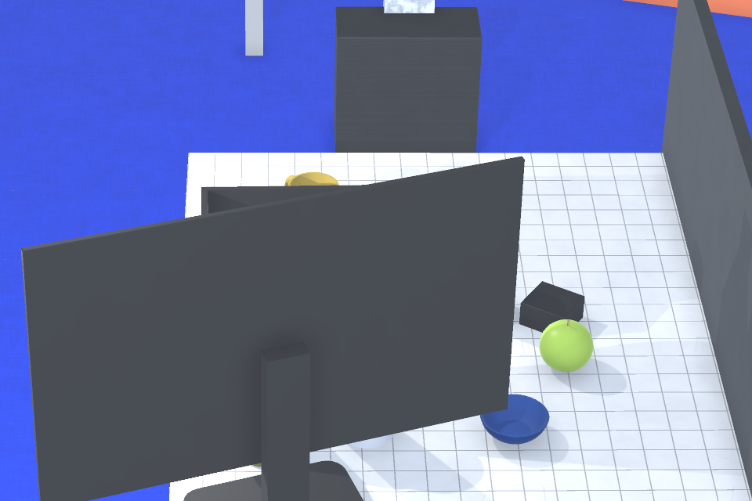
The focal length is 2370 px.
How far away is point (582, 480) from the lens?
10.190 feet

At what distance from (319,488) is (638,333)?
0.58 metres

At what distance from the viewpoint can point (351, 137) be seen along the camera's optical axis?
5382 mm

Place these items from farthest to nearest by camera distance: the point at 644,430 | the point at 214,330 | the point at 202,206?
the point at 202,206, the point at 644,430, the point at 214,330

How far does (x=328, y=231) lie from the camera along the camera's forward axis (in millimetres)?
2797

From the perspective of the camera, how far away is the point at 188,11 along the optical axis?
596.4 cm

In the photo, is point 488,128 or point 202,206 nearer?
point 202,206

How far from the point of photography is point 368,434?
117.90 inches

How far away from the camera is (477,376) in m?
3.01

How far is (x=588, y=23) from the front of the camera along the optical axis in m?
5.96

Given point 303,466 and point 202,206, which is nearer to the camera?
point 303,466

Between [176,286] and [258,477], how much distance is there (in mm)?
414

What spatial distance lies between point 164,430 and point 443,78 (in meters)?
2.54

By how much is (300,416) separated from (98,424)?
0.25 metres

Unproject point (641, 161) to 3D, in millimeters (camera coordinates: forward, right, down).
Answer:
(3764, 421, -141)

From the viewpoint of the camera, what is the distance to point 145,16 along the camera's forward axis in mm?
5938

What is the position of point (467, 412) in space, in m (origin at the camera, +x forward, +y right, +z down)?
(3.036, 0.117, 0.207)
